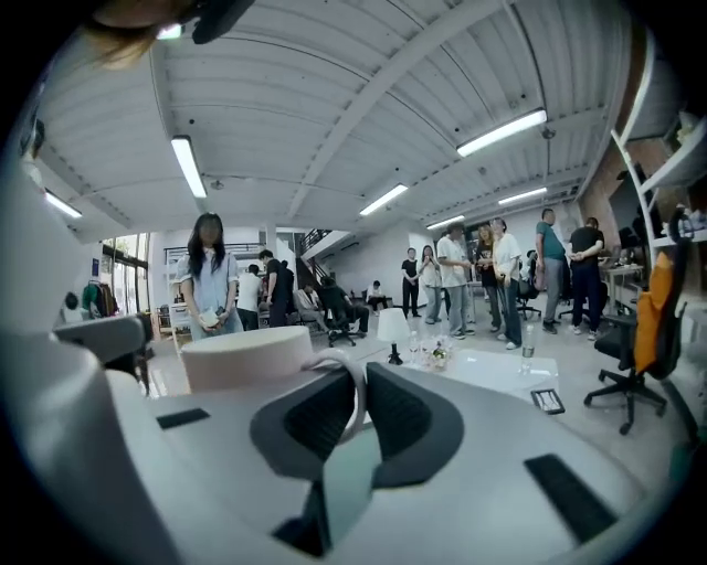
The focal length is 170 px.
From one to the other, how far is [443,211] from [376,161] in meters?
3.340

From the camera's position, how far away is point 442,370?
2.789ft

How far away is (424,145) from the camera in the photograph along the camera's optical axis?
6.671 feet

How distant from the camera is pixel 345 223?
4768 mm

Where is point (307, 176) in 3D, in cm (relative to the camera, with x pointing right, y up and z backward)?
(-82.8, 178.1, -250.8)

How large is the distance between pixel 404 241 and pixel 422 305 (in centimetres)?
214.1

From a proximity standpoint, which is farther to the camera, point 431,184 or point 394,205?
point 394,205

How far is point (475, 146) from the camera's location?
1491mm

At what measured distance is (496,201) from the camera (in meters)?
3.366

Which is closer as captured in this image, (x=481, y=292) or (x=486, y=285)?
(x=486, y=285)

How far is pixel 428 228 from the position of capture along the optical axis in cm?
555.6

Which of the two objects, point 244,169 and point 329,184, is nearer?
point 244,169

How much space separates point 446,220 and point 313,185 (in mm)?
3918

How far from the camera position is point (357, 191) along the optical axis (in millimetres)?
3298

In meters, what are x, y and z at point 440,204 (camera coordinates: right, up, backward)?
(2.402, 2.169, -4.238)

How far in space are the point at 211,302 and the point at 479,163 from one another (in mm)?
4408

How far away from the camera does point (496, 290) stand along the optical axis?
211.9 centimetres
